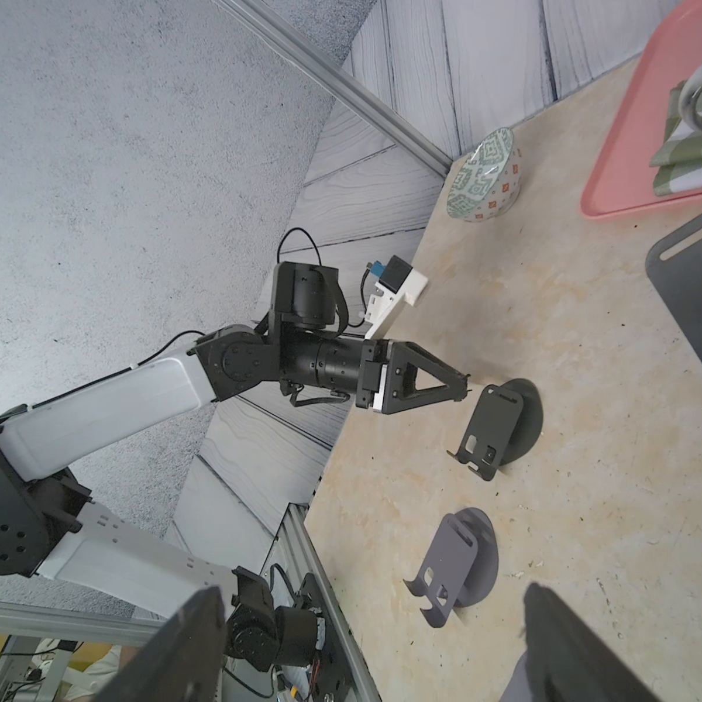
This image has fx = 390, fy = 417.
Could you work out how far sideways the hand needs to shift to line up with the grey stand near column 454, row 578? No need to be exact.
For the fingers to line up with the grey stand near column 454, row 578, the hand should shift 0.07 m to the right.
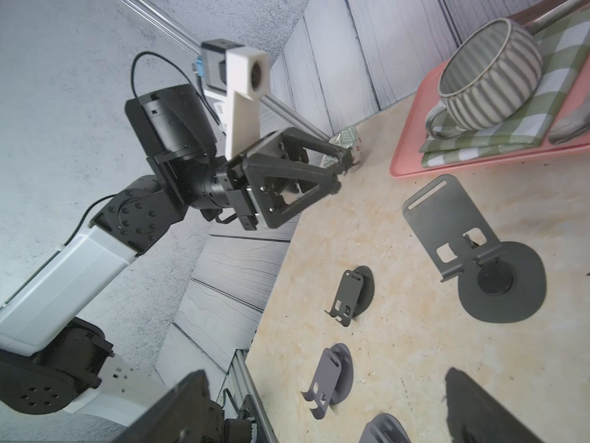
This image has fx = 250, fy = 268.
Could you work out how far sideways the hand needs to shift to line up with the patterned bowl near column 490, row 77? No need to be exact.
For the fingers to line up with the patterned bowl near column 490, row 77, the hand should shift 0.17 m to the right.
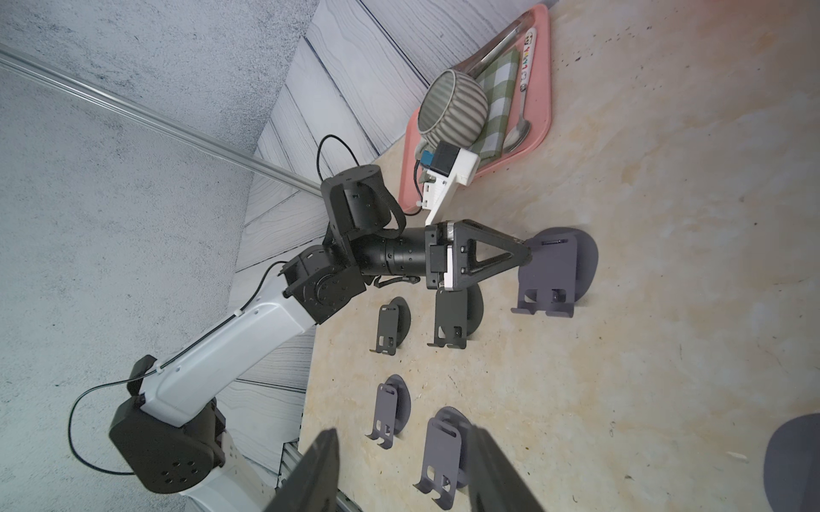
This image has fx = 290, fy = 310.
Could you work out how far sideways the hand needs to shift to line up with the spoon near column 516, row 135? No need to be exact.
For the fingers to line up with the spoon near column 516, row 135, the hand should shift 0.15 m to the right.
